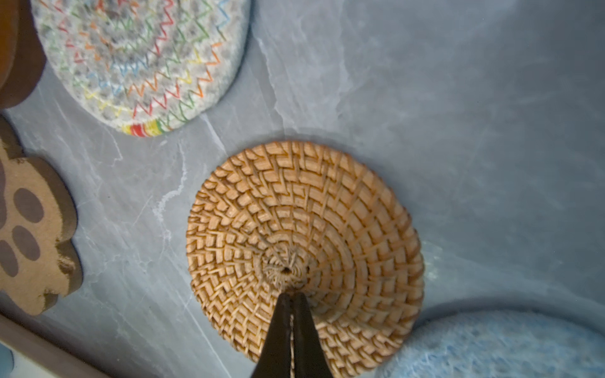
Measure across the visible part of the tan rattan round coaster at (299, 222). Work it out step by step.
Real span ≈ 10.4 cm
Edges: (186, 234), (421, 277)
Apparent span = √((421 - 186)² + (277 - 234)²) = 239 px
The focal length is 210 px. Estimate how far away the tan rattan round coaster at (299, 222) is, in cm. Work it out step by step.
Distance from the camera = focal length × real span / apparent span = 210 × 10.4 / 239 = 9.1 cm
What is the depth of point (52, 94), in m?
0.115
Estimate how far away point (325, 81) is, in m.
0.082
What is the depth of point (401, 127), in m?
0.079
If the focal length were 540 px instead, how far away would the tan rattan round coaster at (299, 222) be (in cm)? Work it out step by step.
Distance from the camera = focal length × real span / apparent span = 540 × 10.4 / 239 = 23.5 cm
